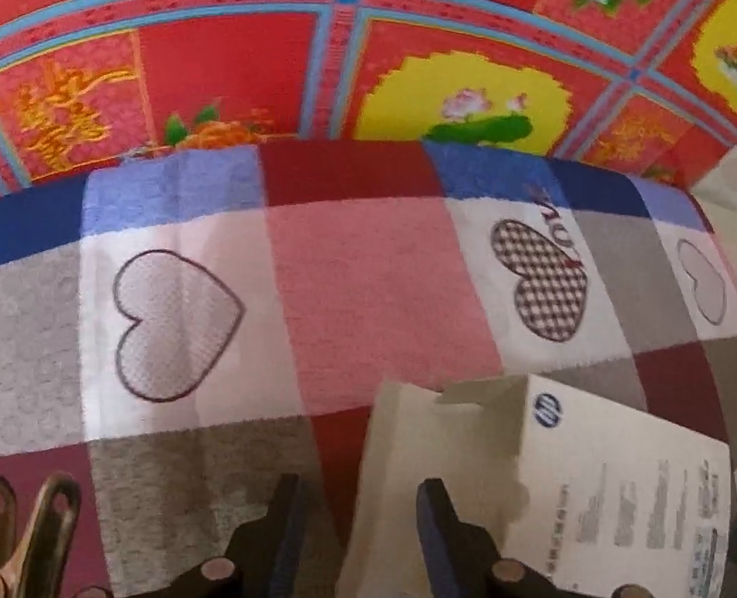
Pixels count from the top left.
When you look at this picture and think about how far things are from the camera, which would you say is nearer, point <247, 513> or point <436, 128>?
Point <247, 513>, by the look of it.
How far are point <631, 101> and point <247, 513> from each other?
Close to 26.1 centimeters.
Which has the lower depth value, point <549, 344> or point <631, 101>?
I'd say point <549, 344>.
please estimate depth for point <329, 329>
It's about 14.2 centimeters away.
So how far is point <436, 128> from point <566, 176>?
~7.6 centimeters
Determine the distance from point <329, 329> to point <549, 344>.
Looks like 8.6 centimeters.
